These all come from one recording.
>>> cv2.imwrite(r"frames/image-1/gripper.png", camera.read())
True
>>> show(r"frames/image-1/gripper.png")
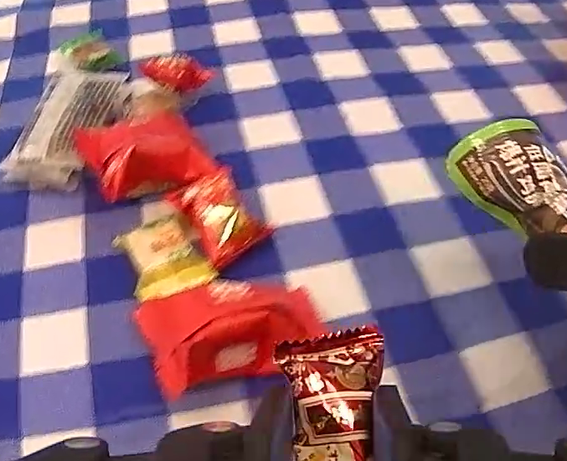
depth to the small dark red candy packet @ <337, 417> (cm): 14.6
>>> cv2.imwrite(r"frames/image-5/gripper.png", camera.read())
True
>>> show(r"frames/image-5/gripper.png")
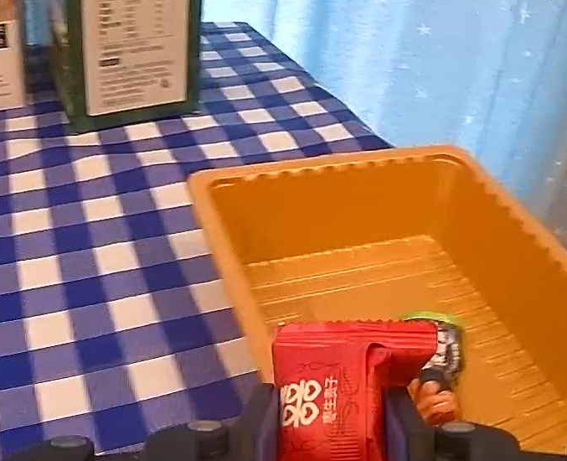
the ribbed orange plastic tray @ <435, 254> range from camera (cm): 46.7
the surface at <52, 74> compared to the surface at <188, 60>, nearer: surface at <188, 60>
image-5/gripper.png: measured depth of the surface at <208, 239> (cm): 35.7
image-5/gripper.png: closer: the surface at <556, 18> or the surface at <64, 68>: surface at <64, 68>
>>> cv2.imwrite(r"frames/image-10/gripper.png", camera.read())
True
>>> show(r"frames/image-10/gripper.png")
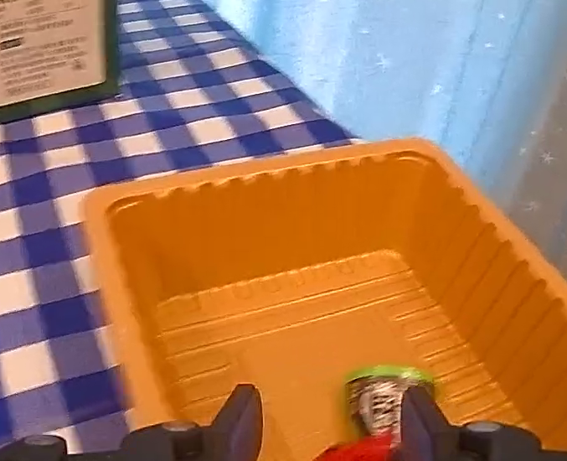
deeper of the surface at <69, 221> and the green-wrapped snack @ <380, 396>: surface at <69, 221>
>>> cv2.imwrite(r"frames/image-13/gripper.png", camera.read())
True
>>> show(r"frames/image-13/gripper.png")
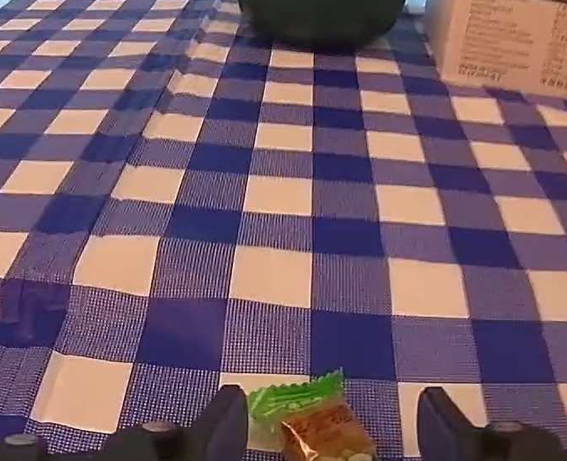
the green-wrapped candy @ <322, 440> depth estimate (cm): 16.3
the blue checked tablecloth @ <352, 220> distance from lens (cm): 25.8
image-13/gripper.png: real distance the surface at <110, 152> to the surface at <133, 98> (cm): 6.0
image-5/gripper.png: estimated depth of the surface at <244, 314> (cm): 31.2
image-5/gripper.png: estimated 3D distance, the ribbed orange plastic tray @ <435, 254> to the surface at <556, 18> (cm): 70.1
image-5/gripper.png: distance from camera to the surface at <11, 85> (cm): 57.5
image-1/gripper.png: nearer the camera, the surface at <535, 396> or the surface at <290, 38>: surface at <535, 396>
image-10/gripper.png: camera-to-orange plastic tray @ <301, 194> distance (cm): 35.3
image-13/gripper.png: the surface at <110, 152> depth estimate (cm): 29.1
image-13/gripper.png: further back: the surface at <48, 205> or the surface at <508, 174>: surface at <508, 174>
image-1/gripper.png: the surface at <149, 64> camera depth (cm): 32.6
